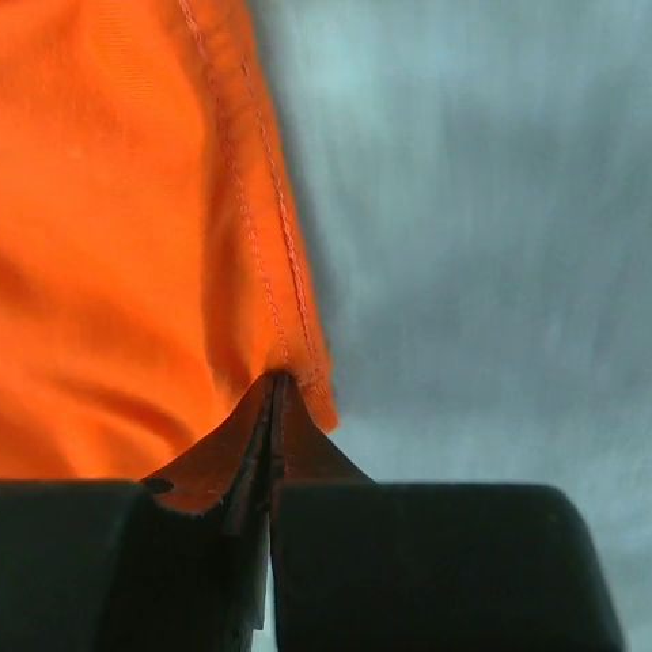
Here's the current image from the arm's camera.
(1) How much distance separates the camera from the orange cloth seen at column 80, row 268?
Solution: By my estimate, the orange cloth is 0.13 metres from the camera.
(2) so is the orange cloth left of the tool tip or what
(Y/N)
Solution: Y
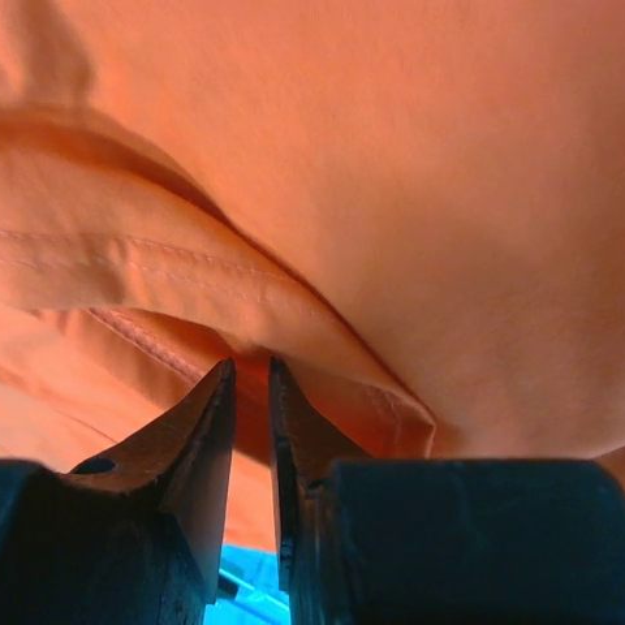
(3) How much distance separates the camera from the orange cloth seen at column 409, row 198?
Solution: By my estimate, the orange cloth is 0.10 metres from the camera.
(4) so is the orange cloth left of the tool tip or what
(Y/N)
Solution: N
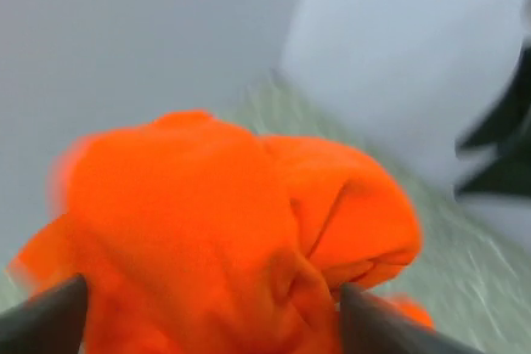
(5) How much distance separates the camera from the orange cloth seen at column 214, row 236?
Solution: By my estimate, the orange cloth is 0.13 metres from the camera.
